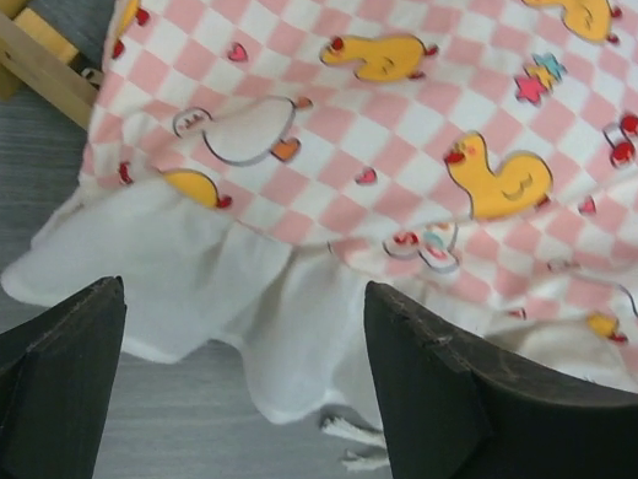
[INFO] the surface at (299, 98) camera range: 0.230 m.
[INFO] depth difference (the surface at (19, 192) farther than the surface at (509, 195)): 0.067 m.
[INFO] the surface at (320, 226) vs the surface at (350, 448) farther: The surface at (350, 448).
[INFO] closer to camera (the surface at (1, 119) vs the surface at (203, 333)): The surface at (203, 333).
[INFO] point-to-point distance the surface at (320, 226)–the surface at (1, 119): 0.219 m.
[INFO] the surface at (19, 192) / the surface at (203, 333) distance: 0.159 m.
